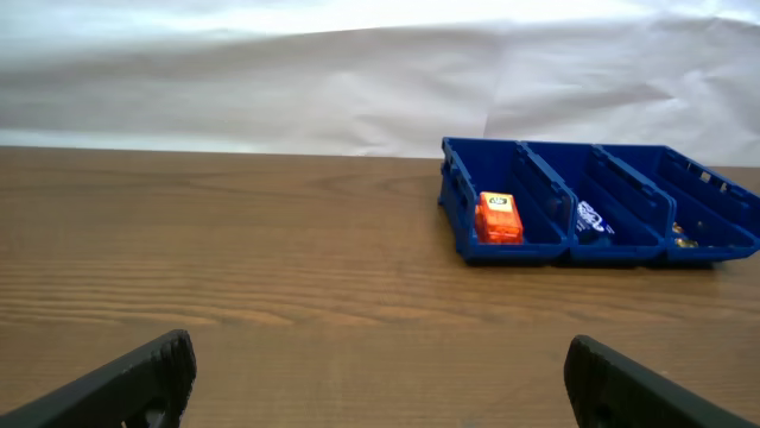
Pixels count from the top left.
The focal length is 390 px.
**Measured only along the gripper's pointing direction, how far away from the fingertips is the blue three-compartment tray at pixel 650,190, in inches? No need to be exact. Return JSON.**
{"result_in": 12}

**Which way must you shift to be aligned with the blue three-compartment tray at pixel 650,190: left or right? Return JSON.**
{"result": "right"}

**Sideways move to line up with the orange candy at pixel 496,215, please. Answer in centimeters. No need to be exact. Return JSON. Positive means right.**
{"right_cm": 11}

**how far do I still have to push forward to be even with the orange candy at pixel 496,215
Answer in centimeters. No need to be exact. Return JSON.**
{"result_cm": 29}

